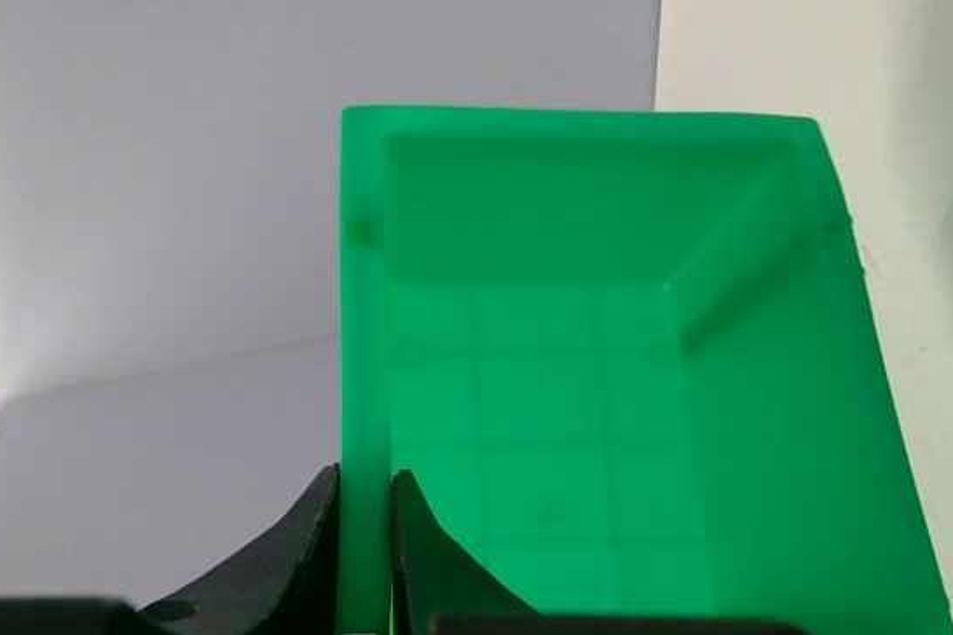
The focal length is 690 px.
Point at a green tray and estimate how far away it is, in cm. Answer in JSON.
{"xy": [613, 349], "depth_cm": 21.6}
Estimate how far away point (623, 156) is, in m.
0.174
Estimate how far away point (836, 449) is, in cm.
15.7
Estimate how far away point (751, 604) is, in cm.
18.3
